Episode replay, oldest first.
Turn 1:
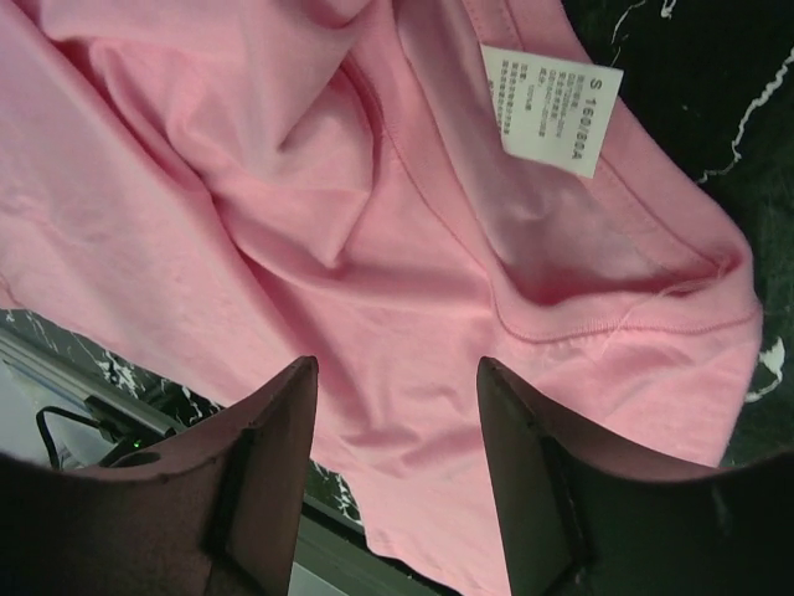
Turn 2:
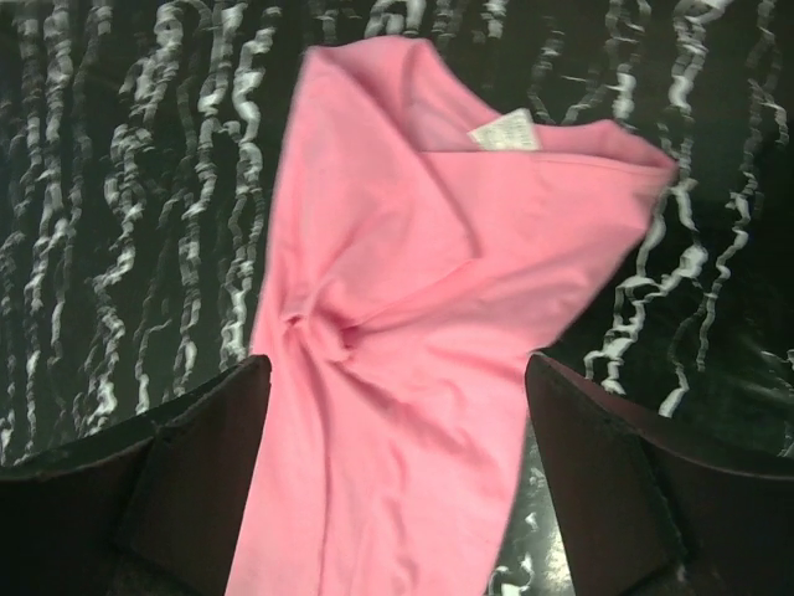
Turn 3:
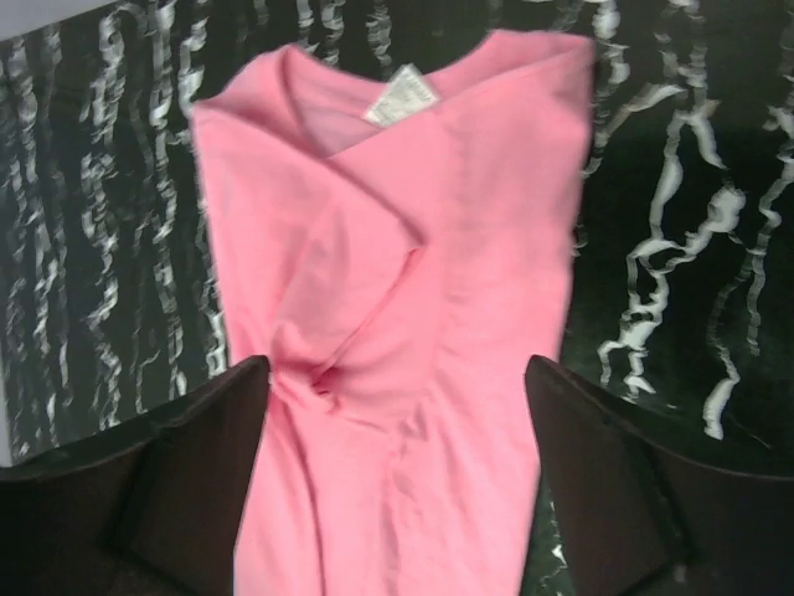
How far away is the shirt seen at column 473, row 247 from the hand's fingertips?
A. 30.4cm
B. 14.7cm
B
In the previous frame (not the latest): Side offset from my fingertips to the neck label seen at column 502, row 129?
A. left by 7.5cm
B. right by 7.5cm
B
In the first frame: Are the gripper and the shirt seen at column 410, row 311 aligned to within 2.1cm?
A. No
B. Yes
A
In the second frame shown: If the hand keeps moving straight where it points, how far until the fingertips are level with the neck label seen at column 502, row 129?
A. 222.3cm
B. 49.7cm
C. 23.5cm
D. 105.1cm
C
